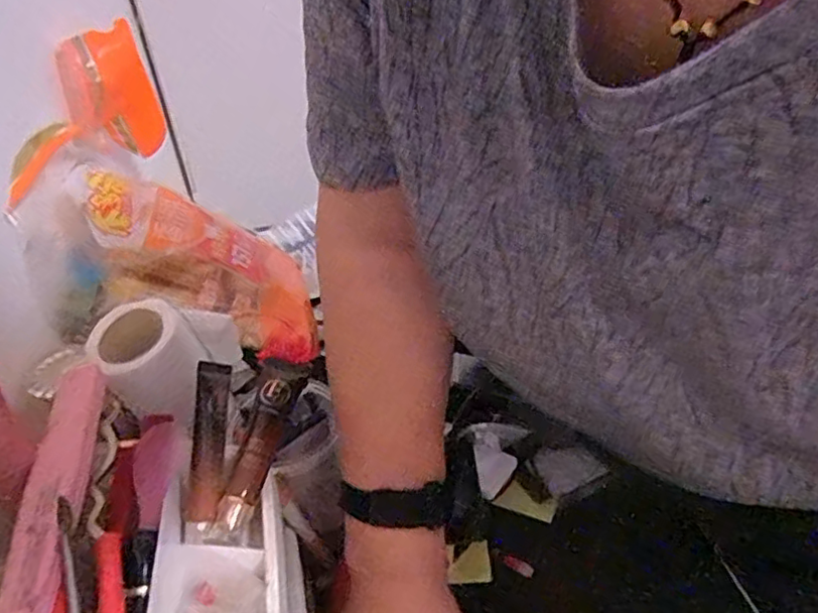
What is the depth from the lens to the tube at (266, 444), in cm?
37.6
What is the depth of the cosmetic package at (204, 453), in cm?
36.4
